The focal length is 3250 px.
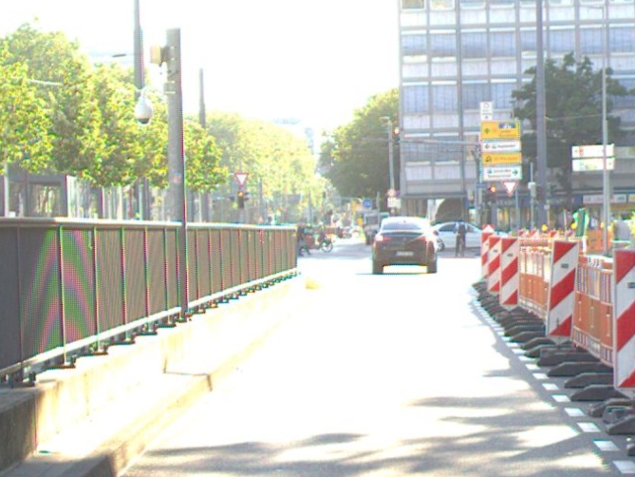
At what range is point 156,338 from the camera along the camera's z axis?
88.2ft

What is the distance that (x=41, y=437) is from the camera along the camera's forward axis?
58.2ft

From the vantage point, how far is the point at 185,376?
2761 centimetres

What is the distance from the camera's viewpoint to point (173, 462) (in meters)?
20.2

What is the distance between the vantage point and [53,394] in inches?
735

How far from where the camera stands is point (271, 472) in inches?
768

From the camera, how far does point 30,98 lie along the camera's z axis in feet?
243

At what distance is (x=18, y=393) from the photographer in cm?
1874

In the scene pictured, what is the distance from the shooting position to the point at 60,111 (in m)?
73.9
